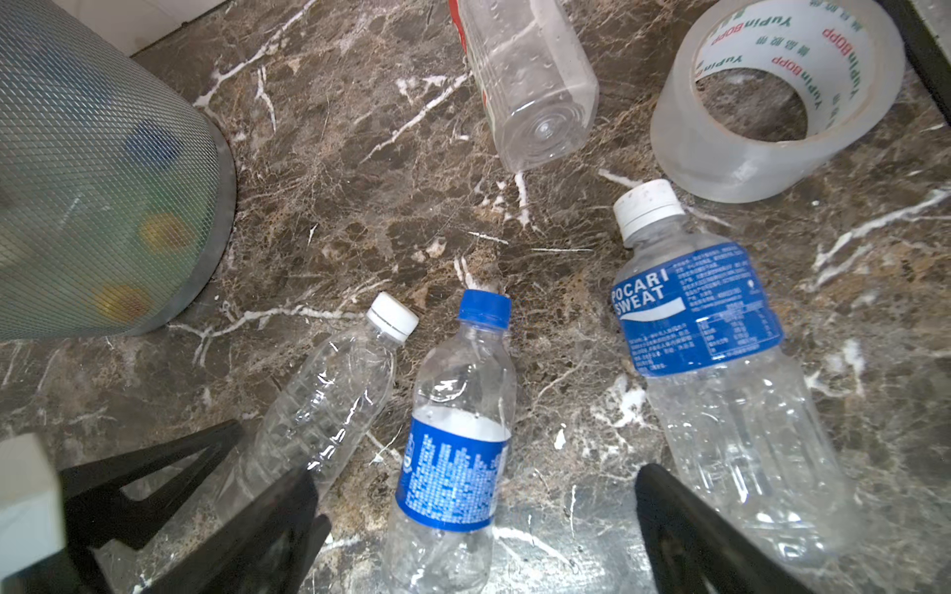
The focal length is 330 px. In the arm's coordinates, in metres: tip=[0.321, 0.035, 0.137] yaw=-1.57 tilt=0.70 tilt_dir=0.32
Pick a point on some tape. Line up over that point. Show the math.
Tape: pixel (721, 170)
Where the gripper would land: (512, 426)
Gap right in the picture ≈ 0.115 m
Gap up in the picture ≈ 0.126 m
Picture right, in the arm's axes = (cos(yaw), sin(yaw)) = (cos(-1.57), sin(-1.57)) = (0.001, -1.000)
Picture up, in the arm's axes = (-sin(yaw), cos(yaw)) = (1.000, 0.001)
Move = gap right × picture right + gap up × picture up = 0.115 × (0.001, -1.000) + 0.126 × (1.000, 0.001) = (0.126, -0.115) m
Goal = tip + move = (0.321, 0.035) + (0.126, -0.115) = (0.447, -0.080) m
Length of the move = √(0.126² + (-0.115)²) = 0.171 m
Already lined up (within 0.02 m)? 0.171 ≥ 0.02, so no
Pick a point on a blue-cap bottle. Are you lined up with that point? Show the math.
Blue-cap bottle: pixel (458, 411)
Where the gripper would land: (512, 426)
Gap right in the picture ≈ -0.025 m
Gap up in the picture ≈ 0.009 m
Picture right, in the arm's axes = (cos(yaw), sin(yaw)) = (cos(-1.57), sin(-1.57)) = (0.001, -1.000)
Picture up, in the arm's axes = (-sin(yaw), cos(yaw)) = (1.000, 0.001)
Move = gap right × picture right + gap up × picture up = -0.025 × (0.001, -1.000) + 0.009 × (1.000, 0.001) = (0.009, 0.025) m
Goal = tip + move = (0.321, 0.035) + (0.009, 0.025) = (0.330, 0.060) m
Length of the move = √(0.009² + 0.025²) = 0.027 m
Lined up (within 0.02 m)? 0.027 ≥ 0.02, so no
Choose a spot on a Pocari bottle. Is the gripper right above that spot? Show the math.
Pocari bottle: pixel (721, 385)
Where the gripper would land: (512, 426)
Gap right in the picture ≈ 0.092 m
Gap up in the picture ≈ 0.022 m
Picture right, in the arm's axes = (cos(yaw), sin(yaw)) = (cos(-1.57), sin(-1.57)) = (0.001, -1.000)
Picture up, in the arm's axes = (-sin(yaw), cos(yaw)) = (1.000, 0.001)
Move = gap right × picture right + gap up × picture up = 0.092 × (0.001, -1.000) + 0.022 × (1.000, 0.001) = (0.022, -0.092) m
Goal = tip + move = (0.321, 0.035) + (0.022, -0.092) = (0.343, -0.057) m
Length of the move = √(0.022² + (-0.092)²) = 0.095 m
Lined up (within 0.02 m)? 0.095 ≥ 0.02, so no
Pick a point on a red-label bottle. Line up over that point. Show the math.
Red-label bottle: pixel (530, 77)
Where the gripper would land: (512, 426)
Gap right in the picture ≈ 0.018 m
Gap up in the picture ≈ 0.175 m
Picture right, in the arm's axes = (cos(yaw), sin(yaw)) = (cos(-1.57), sin(-1.57)) = (0.001, -1.000)
Picture up, in the arm's axes = (-sin(yaw), cos(yaw)) = (1.000, 0.001)
Move = gap right × picture right + gap up × picture up = 0.018 × (0.001, -1.000) + 0.175 × (1.000, 0.001) = (0.175, -0.018) m
Goal = tip + move = (0.321, 0.035) + (0.175, -0.018) = (0.496, 0.017) m
Length of the move = √(0.175² + (-0.018)²) = 0.176 m
Already lined up (within 0.02 m)? 0.176 ≥ 0.02, so no
